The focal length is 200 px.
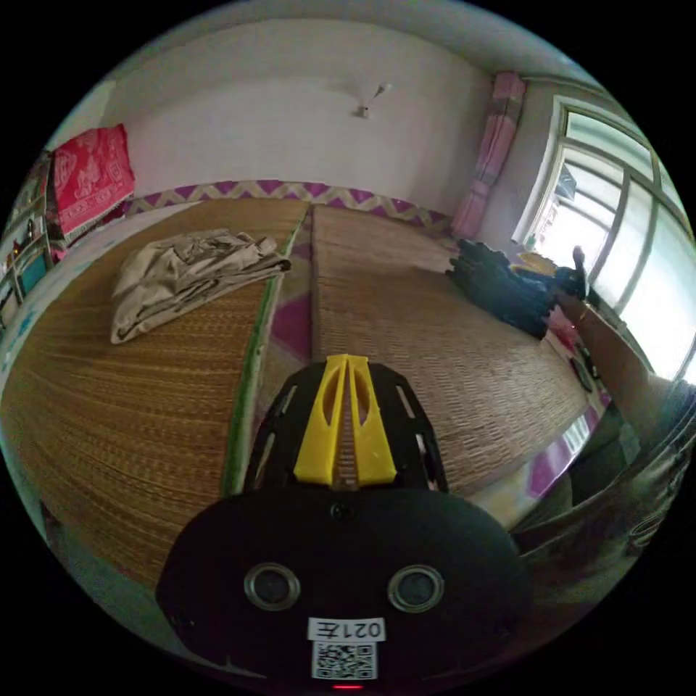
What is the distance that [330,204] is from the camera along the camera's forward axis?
70.41 inches

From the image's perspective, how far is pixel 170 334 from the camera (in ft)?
1.015

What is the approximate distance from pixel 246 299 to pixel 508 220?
2382mm

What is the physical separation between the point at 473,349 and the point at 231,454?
1.945 ft

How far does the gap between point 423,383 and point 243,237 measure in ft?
2.400

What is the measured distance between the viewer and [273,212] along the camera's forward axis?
110.0 cm

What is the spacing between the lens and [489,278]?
2.239 feet

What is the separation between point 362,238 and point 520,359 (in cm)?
94.7

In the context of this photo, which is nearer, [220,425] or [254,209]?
[220,425]

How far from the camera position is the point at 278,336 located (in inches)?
16.35

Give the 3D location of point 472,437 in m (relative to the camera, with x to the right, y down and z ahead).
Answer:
(0.223, 0.156, 0.325)

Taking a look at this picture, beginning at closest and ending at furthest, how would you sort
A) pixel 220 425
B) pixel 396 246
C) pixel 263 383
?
pixel 220 425 → pixel 263 383 → pixel 396 246

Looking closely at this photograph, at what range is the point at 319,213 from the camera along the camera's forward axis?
1316mm

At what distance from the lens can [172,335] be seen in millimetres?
310

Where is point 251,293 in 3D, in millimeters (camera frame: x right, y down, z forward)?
(-242, -143, 444)

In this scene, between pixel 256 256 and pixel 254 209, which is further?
pixel 254 209

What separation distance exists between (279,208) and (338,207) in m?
0.720

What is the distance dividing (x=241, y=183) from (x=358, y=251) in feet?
5.665

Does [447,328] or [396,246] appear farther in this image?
[396,246]

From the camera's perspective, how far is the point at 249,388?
0.301 metres

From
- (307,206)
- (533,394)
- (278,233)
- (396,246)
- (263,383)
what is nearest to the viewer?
(263,383)

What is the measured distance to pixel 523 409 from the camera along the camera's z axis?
0.403m

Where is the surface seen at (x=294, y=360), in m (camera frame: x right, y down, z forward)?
(-0.111, 0.013, 0.380)
